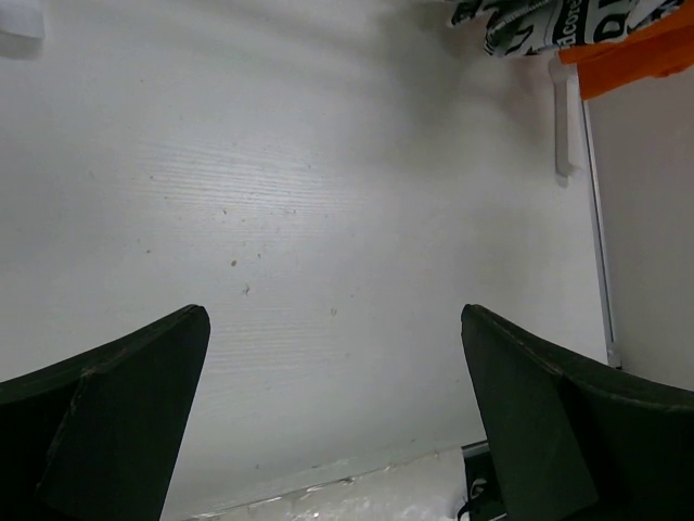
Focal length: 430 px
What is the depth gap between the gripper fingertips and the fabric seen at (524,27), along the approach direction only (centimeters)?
The gripper's remaining advance to be level with the fabric seen at (524,27) is 39.4 centimeters.
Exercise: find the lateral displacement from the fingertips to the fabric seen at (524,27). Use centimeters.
Measured left/right from the fingertips, the fabric seen at (524,27) sits 19.2 centimeters to the right.
